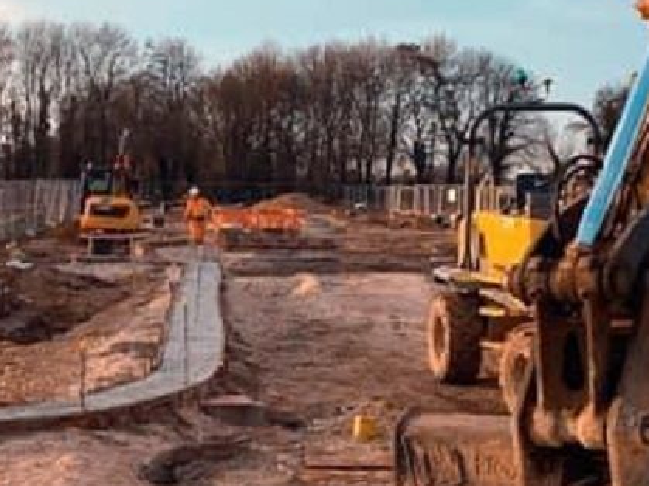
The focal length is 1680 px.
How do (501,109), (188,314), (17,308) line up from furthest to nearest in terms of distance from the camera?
(17,308)
(188,314)
(501,109)

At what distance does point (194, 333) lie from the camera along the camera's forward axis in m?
16.4

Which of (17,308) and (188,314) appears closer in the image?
(188,314)

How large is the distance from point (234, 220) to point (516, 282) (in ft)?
137

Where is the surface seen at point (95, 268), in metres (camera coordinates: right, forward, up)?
(-4.15, 30.29, -0.46)

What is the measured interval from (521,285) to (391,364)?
446 inches

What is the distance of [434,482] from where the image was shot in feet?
18.4

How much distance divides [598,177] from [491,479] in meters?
1.03

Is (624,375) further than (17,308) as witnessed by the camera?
No

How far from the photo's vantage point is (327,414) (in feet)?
41.5

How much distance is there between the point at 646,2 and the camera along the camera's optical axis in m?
5.54

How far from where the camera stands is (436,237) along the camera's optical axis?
47.7m

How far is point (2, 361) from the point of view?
51.7 ft

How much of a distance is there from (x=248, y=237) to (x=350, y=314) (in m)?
21.6

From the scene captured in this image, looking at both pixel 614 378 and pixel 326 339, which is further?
pixel 326 339

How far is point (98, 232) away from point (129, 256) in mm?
908

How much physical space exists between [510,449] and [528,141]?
812 cm

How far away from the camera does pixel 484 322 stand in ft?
45.7

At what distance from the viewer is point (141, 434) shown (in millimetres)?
11323

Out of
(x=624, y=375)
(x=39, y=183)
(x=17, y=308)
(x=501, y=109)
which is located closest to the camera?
(x=624, y=375)

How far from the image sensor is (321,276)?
2817cm

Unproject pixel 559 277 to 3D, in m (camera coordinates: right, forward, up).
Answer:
(0.65, 4.69, -0.10)

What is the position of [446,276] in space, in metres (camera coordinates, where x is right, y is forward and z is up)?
(0.99, 13.69, -0.27)
